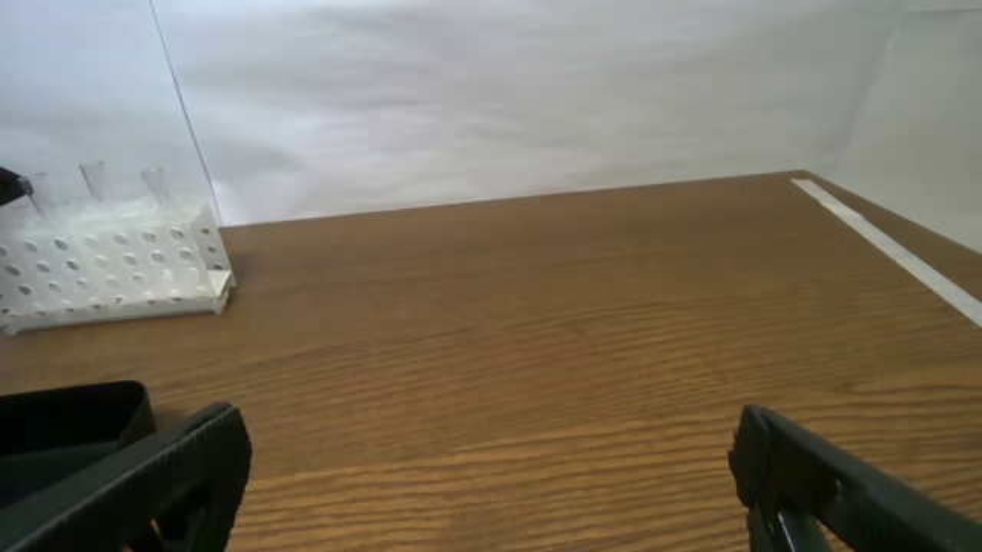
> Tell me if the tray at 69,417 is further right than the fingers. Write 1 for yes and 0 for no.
0
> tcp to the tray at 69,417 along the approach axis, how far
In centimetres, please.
Roughly 12.4 cm.
